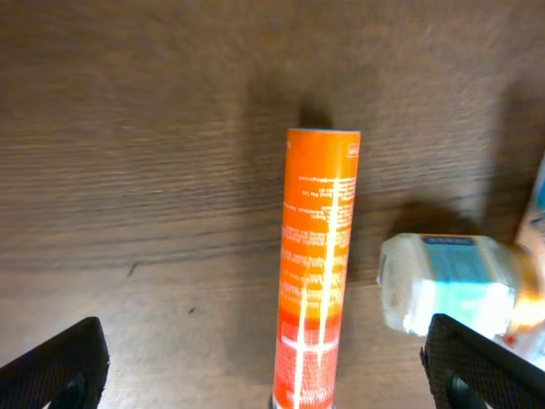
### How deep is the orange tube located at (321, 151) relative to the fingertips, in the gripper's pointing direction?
Still 5.2 cm.

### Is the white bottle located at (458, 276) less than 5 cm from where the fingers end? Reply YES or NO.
NO.

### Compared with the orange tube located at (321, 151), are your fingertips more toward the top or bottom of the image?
The fingertips are nearer the bottom of the image than the orange tube located at (321, 151).

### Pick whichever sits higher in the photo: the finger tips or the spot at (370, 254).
The spot at (370, 254) is higher in the photo.

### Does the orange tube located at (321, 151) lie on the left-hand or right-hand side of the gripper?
Right for the orange tube located at (321, 151).

